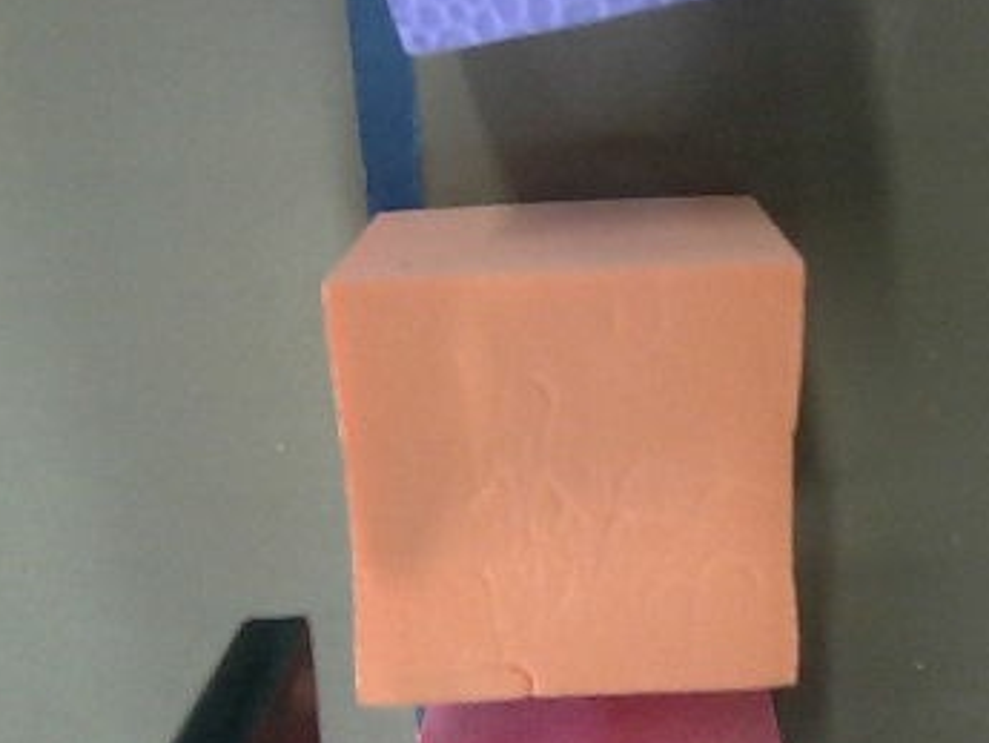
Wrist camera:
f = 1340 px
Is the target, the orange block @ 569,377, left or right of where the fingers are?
left
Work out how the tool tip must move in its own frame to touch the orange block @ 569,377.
18 millimeters left, 27 millimeters up, 19 millimeters forward
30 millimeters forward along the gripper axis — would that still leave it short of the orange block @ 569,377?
no
